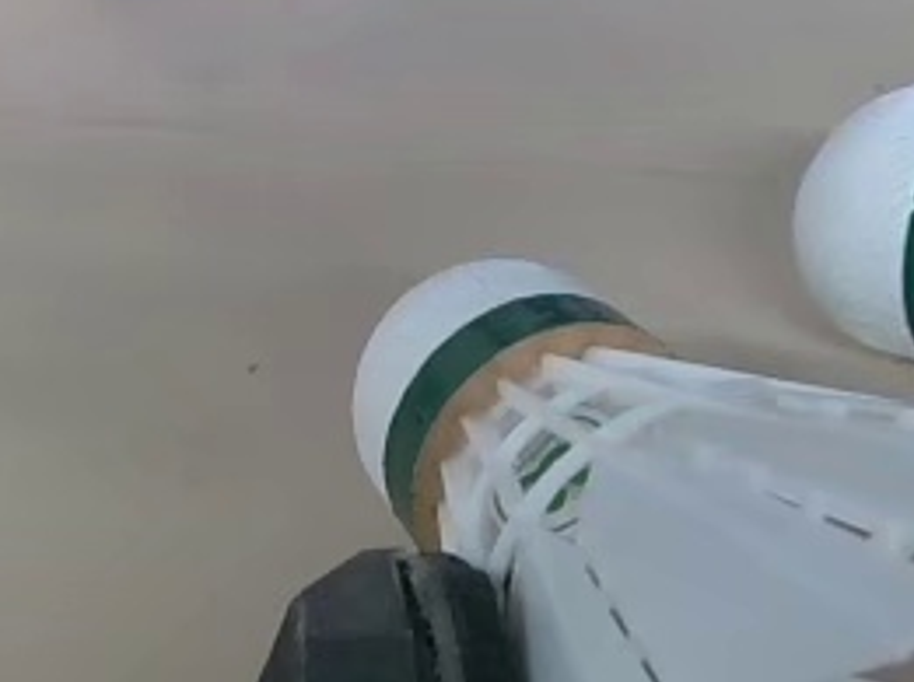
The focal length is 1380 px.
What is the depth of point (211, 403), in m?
0.15
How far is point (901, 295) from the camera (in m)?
0.13
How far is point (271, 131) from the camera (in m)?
0.18
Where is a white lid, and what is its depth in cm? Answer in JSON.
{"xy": [863, 183], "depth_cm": 13.4}
